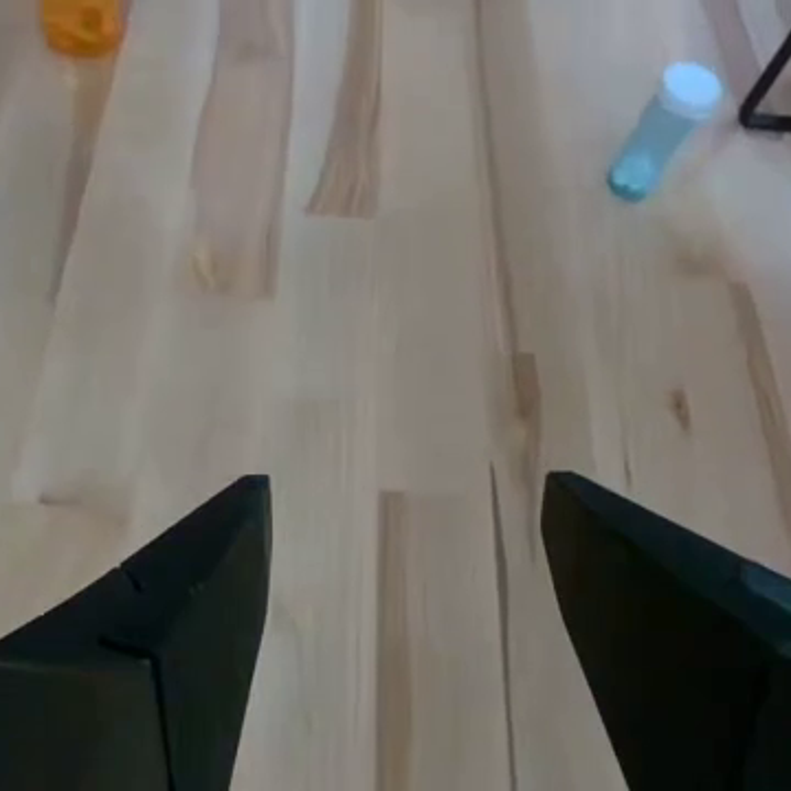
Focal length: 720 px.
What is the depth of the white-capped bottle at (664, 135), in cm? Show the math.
Physical size ≈ 6.6 cm
Edges: (628, 201), (703, 67)
Size in the image = √((703 - 628)² + (201 - 67)²) = 154 px
Depth = focal length × physical size / size in the image = 720 × 6.6 / 154 = 30.9 cm
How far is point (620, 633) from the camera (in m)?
0.083
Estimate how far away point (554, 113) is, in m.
0.370
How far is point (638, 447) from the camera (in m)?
0.288
